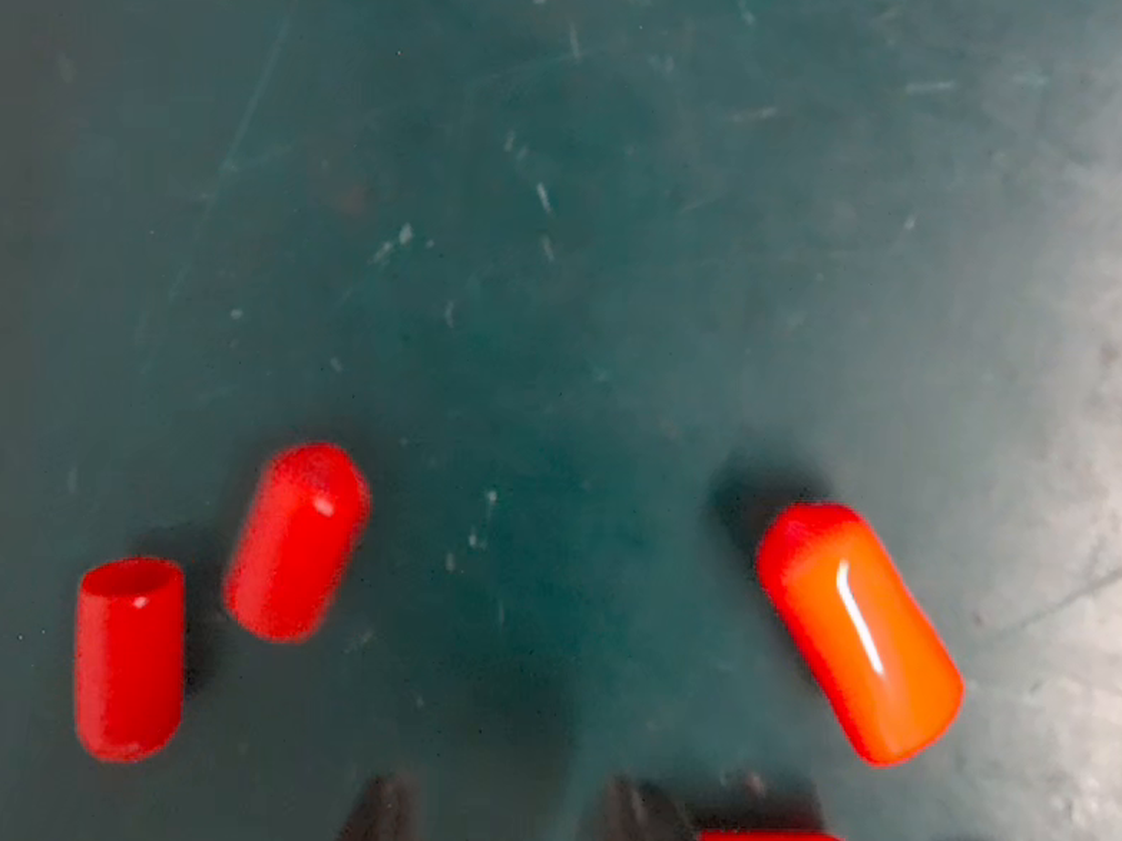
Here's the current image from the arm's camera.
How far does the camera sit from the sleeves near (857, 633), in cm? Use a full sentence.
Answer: In camera coordinates, the sleeves near (857, 633) has a depth of 9.1 cm.
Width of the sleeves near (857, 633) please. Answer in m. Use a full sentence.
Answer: The span of the sleeves near (857, 633) from edge to edge is 0.012 m.
